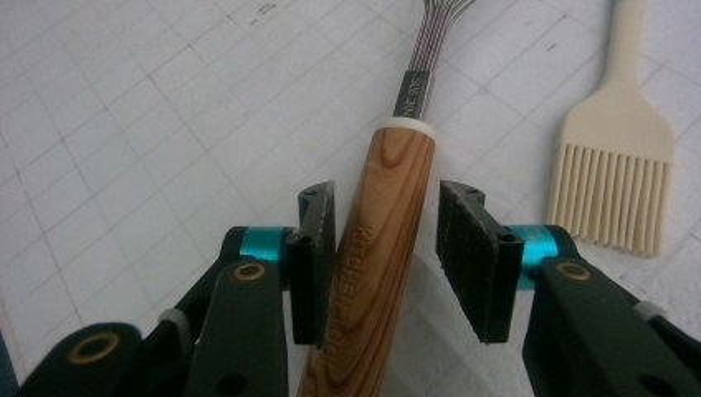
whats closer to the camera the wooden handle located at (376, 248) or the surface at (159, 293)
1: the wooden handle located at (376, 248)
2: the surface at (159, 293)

1

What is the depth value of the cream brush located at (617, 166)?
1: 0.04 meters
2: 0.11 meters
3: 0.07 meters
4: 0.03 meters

2

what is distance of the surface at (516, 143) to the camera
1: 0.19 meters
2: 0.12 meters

2

